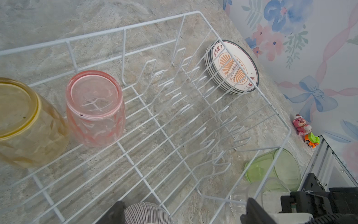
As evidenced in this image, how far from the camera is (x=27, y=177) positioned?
220 mm

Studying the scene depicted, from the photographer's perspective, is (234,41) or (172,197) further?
(234,41)

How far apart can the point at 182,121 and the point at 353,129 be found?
24.63 inches

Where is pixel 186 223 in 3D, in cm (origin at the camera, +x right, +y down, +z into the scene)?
(1.4, 19.6, 28.0)

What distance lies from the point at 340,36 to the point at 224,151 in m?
0.503

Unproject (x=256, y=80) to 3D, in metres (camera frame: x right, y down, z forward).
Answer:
(0.245, -0.093, 0.487)

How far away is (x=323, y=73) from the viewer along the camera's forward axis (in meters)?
0.534

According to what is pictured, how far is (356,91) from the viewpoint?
19.24 inches

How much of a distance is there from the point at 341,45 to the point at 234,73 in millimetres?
348

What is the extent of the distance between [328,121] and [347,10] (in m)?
0.335

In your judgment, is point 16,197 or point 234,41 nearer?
point 16,197

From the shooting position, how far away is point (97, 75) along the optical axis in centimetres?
20.5

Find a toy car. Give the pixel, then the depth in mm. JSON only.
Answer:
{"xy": [312, 139], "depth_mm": 522}

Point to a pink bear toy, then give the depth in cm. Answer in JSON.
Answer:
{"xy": [302, 125], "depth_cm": 52.6}

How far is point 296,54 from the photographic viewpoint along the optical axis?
575 millimetres

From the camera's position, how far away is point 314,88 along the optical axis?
56.7 cm

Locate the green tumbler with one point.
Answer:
(277,168)

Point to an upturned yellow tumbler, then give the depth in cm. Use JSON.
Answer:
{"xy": [2, 119], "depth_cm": 15.1}

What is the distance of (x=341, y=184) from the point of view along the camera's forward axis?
1.751 ft

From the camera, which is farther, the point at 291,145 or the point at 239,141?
the point at 291,145

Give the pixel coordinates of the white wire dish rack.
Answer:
(132, 28)

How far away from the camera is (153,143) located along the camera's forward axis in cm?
31.5

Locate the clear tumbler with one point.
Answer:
(239, 198)
